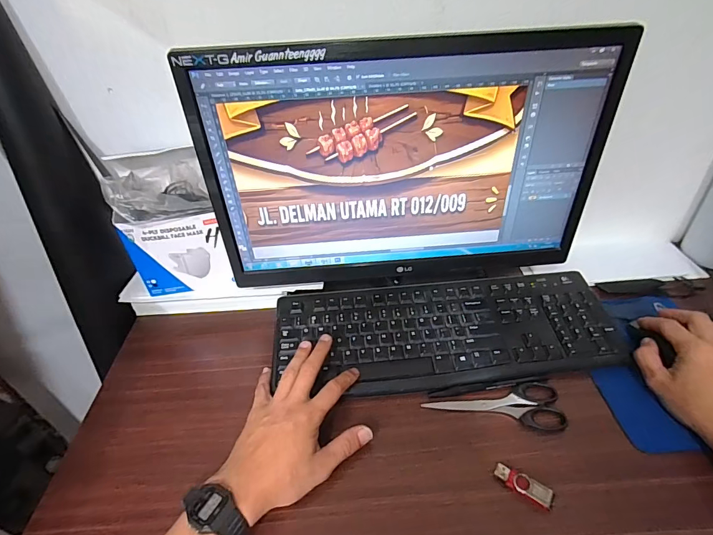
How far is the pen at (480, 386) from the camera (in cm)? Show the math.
Edges: (426, 395), (547, 377)
Real size across the view ≈ 14.3 cm
Size in the image = √((547 - 426)² + (395 - 377)²) = 122 px
Focal length ≈ 380 px
Depth = focal length × real size / size in the image = 380 × 14.3 / 122 = 44.5 cm
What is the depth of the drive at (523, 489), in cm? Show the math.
Edges: (494, 468), (553, 502)
Real size across the view ≈ 6.5 cm
Size in the image = √((553 - 494)² + (502 - 468)²) = 68 px
Depth = focal length × real size / size in the image = 380 × 6.5 / 68 = 36.3 cm
